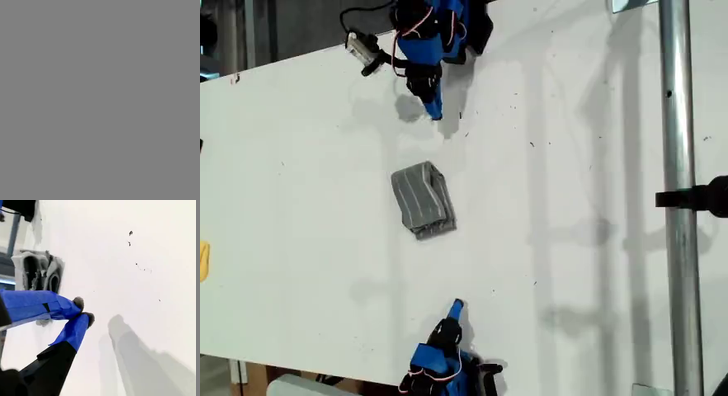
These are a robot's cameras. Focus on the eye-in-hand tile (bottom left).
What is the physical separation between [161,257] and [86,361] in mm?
127

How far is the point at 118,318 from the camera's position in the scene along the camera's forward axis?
0.155m

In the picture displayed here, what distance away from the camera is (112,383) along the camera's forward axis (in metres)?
0.152

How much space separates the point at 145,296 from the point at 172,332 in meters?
0.033

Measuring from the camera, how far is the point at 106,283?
0.582ft

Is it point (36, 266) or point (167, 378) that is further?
point (36, 266)

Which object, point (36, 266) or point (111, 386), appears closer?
point (111, 386)

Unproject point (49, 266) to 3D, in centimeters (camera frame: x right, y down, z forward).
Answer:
(-8.1, -5.3, 31.0)

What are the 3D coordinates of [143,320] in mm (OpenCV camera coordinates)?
(32, 16, 131)

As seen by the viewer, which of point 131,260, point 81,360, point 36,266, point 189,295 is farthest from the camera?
point 36,266

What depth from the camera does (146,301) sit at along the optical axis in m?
0.130

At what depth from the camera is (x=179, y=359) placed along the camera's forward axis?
4.06 inches

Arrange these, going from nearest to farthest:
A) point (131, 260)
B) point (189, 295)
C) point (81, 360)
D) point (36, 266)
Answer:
1. point (189, 295)
2. point (131, 260)
3. point (81, 360)
4. point (36, 266)

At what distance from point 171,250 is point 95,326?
0.102 m

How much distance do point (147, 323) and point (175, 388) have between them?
0.136 feet

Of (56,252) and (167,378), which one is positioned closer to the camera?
(167,378)

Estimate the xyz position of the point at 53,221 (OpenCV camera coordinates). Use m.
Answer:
(-0.090, -0.153, 0.373)

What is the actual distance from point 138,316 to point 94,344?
66 mm

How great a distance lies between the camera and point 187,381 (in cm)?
9.8

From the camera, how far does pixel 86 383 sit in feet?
0.624

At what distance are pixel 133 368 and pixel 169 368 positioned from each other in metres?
0.031

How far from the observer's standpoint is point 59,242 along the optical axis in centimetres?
32.3

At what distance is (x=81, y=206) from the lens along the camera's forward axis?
0.865 ft
